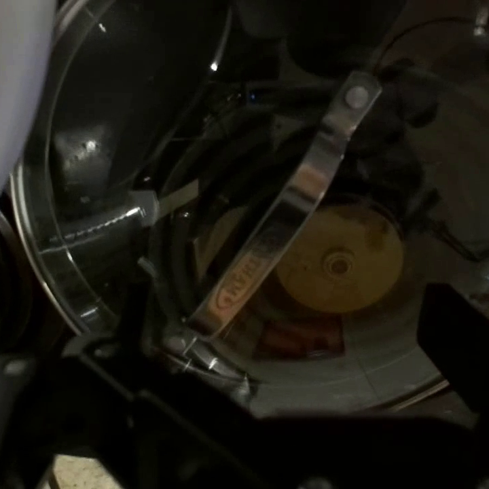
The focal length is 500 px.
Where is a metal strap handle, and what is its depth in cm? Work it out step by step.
Pixel: (278, 228)
Edges: (205, 335), (374, 77)
Span in the image = √((374 - 205)² + (335 - 77)²) = 308 px
Real span ≈ 10.6 cm
Depth = focal length × real span / span in the image = 500 × 10.6 / 308 = 17.2 cm
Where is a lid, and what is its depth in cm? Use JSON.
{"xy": [369, 157], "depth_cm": 21.6}
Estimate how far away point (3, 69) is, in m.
0.111
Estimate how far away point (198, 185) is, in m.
0.239
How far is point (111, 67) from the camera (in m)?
0.225
